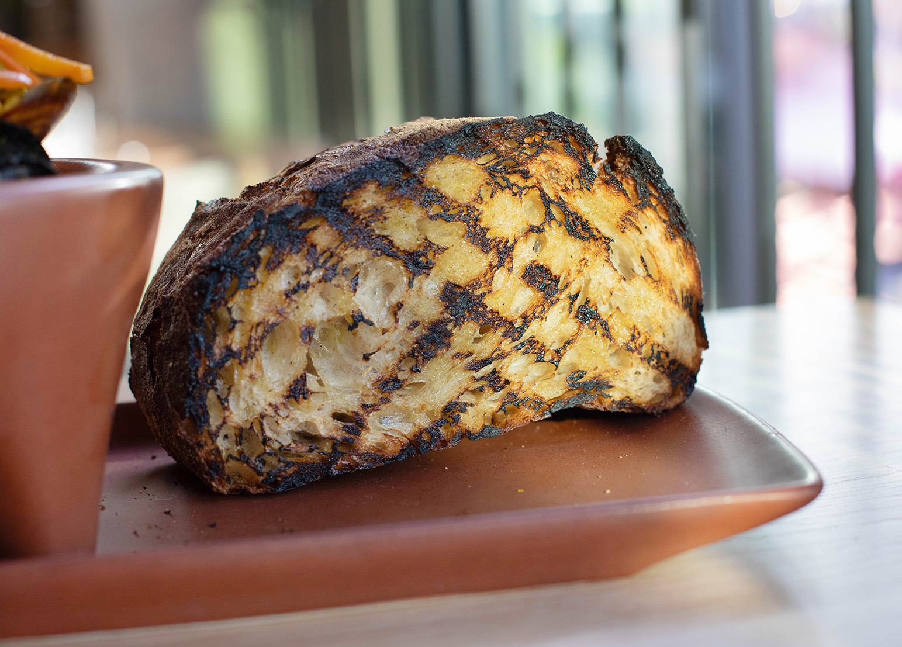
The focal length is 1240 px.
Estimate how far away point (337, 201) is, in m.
0.248
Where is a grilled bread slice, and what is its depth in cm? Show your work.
Location: (415, 303)
Edges: (131, 376), (690, 240)
Apparent size = √((690 - 131)² + (376 - 240)²) = 575 px
True size ≈ 12.0 cm
Depth = focal length × true size / apparent size = 1240 × 12.0 / 575 = 25.9 cm
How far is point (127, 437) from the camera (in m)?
0.295
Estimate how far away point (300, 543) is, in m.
0.215
